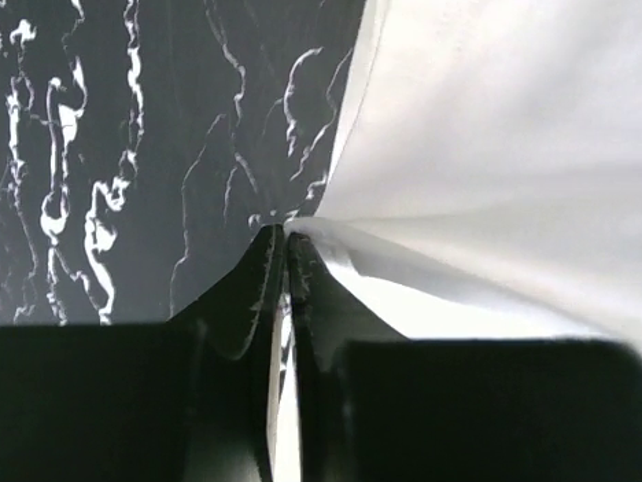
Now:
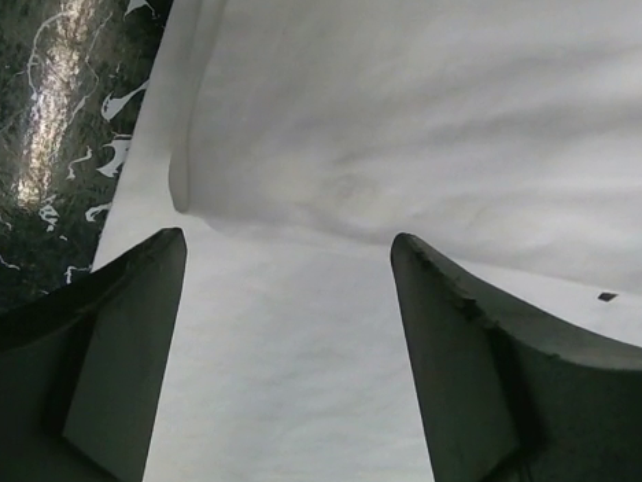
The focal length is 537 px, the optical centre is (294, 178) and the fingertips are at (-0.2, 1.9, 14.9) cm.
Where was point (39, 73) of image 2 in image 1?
[292, 101]
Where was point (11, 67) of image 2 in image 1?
[275, 95]
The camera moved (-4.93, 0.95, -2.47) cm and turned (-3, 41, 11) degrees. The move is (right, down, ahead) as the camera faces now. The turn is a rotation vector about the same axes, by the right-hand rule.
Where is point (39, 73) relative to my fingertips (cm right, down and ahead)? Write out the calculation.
In image 1: (292, 101)
Lens distortion: small
Corrected for the turn = (292, 101) rotated by (3, -41, -11) degrees = (-204, 89)
Shift in x = -204 - 39 = -243 px
Pixels from centre = -204 - 294 = -498 px
Depth = (focal length · move right - pixels from centre · move ahead) / shift = (537 · (-4.93) - (-498) · (-2.47)) / (-243) = (-2647.41 - 1230.06) / (-243) = -3877.47 / (-243) = 16.0 cm
Right of the camera = (x - centre x) · depth / focal length = (39 - 294) · 16.0 / 537 = -7.6 cm
Down from the camera = (y - centre y) · depth / focal length = (73 - 178) · 16.0 / 537 = -3.1 cm
From the fingertips = (right, down, depth) - fingertips = (-7.6, -3.1, 16.0) - (-0.2, 1.9, 14.9) = (-7.4, -5.0, 1.1) cm
Between the fingers? no
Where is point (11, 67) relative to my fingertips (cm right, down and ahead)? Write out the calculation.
In image 1: (275, 95)
Lens distortion: small
Corrected for the turn = (275, 95) rotated by (3, -41, -11) degrees = (-238, 83)
Shift in x = -238 - 11 = -249 px
Pixels from centre = -238 - 294 = -532 px
Depth = (focal length · move right - pixels from centre · move ahead) / shift = (537 · (-4.93) - (-532) · (-2.47)) / (-249) = (-2647.41 - 1314.04) / (-249) = -3961.45 / (-249) = 15.9 cm
Right of the camera = (x - centre x) · depth / focal length = (11 - 294) · 15.9 / 537 = -8.4 cm
Down from the camera = (y - centre y) · depth / focal length = (67 - 178) · 15.9 / 537 = -3.3 cm
From the fingertips = (right, down, depth) - fingertips = (-8.4, -3.3, 15.9) - (-0.2, 1.9, 14.9) = (-8.2, -5.2, 1.0) cm
Between the fingers? no
